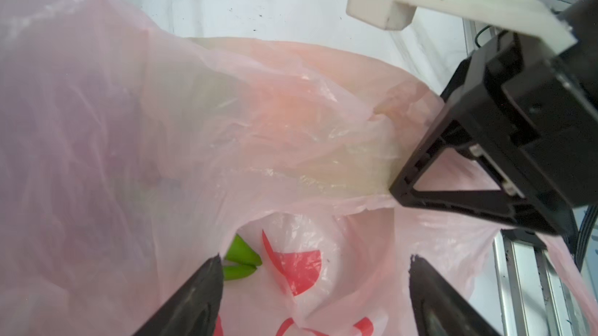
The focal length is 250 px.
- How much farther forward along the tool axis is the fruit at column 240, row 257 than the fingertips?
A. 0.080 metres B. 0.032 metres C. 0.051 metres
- C
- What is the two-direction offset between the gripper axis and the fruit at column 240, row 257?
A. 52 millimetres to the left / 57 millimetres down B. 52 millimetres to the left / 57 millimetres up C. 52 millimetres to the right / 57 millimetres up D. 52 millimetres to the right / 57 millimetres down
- A
